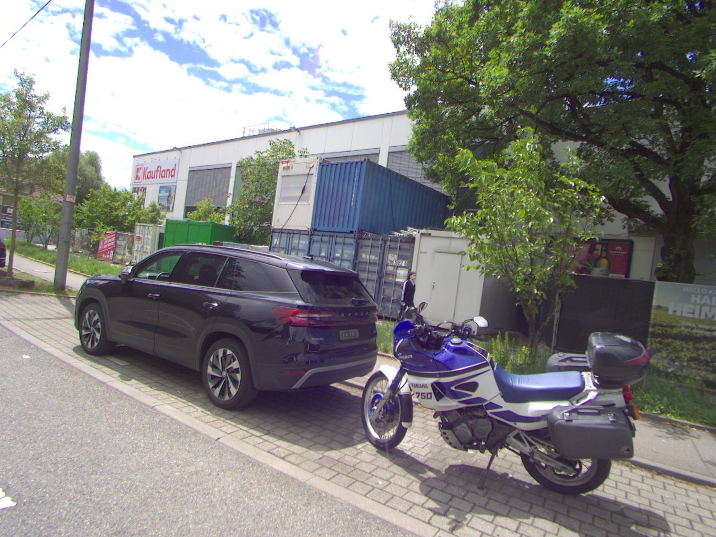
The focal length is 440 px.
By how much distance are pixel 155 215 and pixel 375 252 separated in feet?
80.4

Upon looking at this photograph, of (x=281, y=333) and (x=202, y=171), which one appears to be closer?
(x=281, y=333)

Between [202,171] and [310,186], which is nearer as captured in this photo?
[310,186]

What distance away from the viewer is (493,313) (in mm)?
13182

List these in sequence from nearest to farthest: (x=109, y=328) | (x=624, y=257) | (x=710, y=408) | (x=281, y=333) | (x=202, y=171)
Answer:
1. (x=281, y=333)
2. (x=109, y=328)
3. (x=710, y=408)
4. (x=624, y=257)
5. (x=202, y=171)

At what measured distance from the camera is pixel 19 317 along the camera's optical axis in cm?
820

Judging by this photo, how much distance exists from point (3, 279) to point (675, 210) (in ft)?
64.5

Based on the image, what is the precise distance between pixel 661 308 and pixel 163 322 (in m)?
9.71

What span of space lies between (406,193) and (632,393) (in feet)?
49.0

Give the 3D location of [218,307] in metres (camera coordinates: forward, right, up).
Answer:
(4.67, -1.49, -0.40)

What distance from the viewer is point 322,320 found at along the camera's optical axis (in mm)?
4396

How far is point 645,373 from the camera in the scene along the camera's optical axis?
2901mm

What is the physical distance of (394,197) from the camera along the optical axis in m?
17.1

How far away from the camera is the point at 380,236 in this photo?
15115mm

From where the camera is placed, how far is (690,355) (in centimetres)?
913

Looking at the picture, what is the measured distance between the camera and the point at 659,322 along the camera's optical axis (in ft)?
31.2

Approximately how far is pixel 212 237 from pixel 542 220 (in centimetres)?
1835

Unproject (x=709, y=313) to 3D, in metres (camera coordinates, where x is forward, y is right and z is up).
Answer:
(8.98, 6.99, -0.86)

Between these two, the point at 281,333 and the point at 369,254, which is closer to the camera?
the point at 281,333

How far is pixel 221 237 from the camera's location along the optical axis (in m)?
22.3

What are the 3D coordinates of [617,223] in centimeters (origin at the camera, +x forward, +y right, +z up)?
(2145, 1231, 203)

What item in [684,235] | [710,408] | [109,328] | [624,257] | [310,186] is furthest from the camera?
[624,257]

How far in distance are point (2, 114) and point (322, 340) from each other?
12.6m
